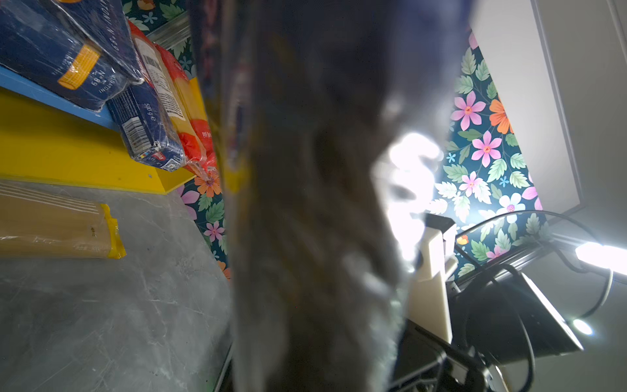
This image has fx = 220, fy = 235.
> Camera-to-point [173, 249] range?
Approximately 476 mm
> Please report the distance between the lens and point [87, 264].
Approximately 301 mm
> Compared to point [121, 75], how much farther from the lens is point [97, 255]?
Approximately 88 mm
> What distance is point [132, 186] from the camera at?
Approximately 435 mm
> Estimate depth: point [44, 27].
Approximately 159 mm
